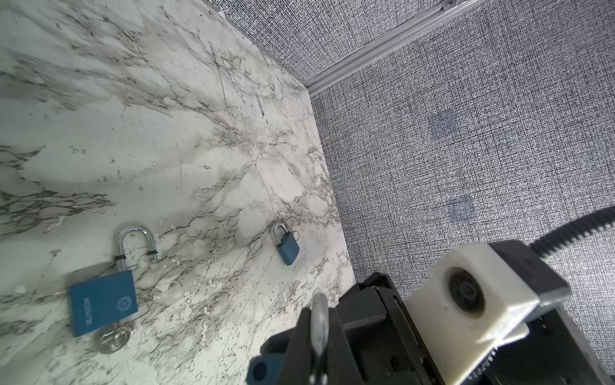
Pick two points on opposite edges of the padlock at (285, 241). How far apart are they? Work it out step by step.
Actual size ≈ 7.1 cm
Edges: (276, 223), (294, 260)
Size in the image = √((294 - 276)² + (260 - 223)²) = 41 px
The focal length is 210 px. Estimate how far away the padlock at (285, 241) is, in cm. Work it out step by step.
Distance = focal length · actual size / size in the image = 210 · 7.1 / 41 = 36.4 cm
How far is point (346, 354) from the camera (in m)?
0.07
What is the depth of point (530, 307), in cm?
8.4
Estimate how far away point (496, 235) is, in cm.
58.1
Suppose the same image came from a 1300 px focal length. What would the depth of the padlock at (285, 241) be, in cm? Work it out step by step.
Distance = focal length · actual size / size in the image = 1300 · 7.1 / 41 = 225.1 cm
